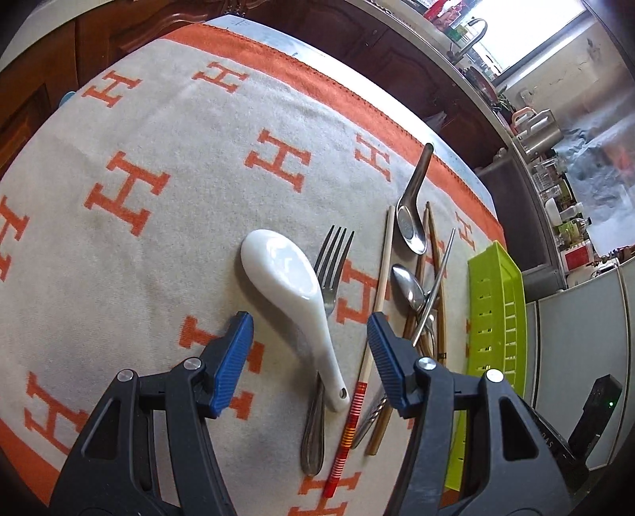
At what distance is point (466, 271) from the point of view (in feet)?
0.85

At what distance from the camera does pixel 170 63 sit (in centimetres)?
15.6

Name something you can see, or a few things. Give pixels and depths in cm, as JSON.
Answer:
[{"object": "white spoon", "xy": [290, 294], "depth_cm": 12.2}, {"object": "blanket", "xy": [159, 258], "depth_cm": 11.3}]

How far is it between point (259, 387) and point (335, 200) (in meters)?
0.14

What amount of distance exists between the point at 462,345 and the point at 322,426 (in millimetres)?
179

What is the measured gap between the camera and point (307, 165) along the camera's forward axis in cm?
18.6

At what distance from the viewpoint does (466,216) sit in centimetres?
31.1

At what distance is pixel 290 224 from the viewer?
6.27 inches

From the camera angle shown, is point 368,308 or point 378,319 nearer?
point 378,319

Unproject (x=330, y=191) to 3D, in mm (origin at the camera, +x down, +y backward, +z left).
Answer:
(-46, -188, -15)

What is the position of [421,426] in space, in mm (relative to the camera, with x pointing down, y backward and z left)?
(48, -48, -30)

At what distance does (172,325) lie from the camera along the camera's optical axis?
0.10 m

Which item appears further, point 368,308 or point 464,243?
point 464,243

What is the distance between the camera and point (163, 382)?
68 millimetres

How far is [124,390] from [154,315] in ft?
0.18

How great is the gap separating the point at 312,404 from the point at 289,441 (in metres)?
0.03

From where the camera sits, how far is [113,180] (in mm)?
109

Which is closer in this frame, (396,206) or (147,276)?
(147,276)
